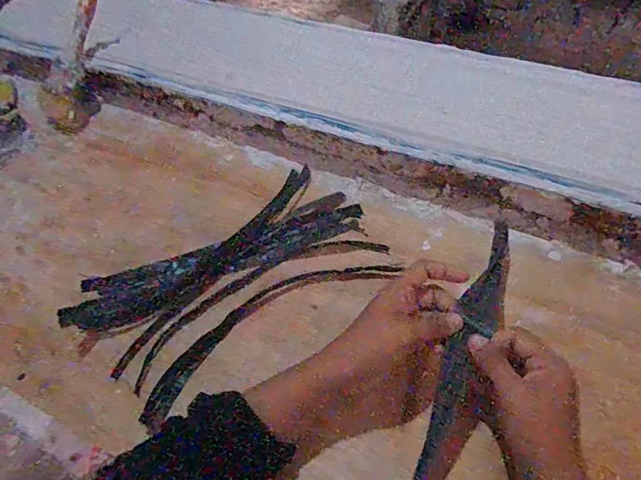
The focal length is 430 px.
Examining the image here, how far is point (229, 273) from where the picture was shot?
46.4 centimetres

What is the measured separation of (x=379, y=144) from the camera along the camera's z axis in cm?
47.7

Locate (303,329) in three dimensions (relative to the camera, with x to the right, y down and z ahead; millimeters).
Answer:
(-16, 89, 428)

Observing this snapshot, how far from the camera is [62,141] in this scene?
61.5cm

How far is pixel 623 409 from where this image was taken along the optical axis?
345 millimetres

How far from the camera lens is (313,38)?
71.7 cm

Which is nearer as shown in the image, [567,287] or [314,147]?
[567,287]

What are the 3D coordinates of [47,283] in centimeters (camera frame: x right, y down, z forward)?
(-30.5, 5.1, 50.7)

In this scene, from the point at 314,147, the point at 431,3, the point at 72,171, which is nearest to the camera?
the point at 314,147

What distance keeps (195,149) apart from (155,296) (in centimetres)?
23.1

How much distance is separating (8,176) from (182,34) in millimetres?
309

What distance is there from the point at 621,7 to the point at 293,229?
1.110 m

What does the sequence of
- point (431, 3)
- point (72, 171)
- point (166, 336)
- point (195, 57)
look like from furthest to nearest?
point (431, 3) > point (195, 57) > point (72, 171) > point (166, 336)

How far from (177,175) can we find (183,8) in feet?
0.857

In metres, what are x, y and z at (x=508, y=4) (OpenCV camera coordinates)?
(0.519, -0.645, 1.178)

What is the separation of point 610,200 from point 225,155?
447mm

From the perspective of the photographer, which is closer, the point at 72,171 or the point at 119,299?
the point at 119,299

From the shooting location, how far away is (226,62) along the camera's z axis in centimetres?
70.4

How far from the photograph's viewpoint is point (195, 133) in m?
0.603

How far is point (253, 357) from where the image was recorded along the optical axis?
416mm

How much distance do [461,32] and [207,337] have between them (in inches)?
48.18

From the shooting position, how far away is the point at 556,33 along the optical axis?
1.155m

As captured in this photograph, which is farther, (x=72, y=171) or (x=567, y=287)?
(x=72, y=171)
